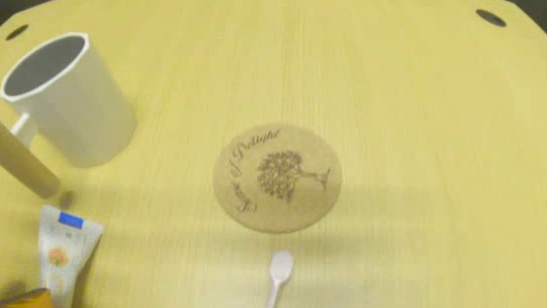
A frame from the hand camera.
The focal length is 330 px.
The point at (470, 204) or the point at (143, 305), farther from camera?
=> the point at (470, 204)
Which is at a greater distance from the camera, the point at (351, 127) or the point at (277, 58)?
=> the point at (277, 58)
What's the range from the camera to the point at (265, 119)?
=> 23.2 cm
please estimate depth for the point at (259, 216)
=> 18.4 cm
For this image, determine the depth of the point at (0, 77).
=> 31.1 cm
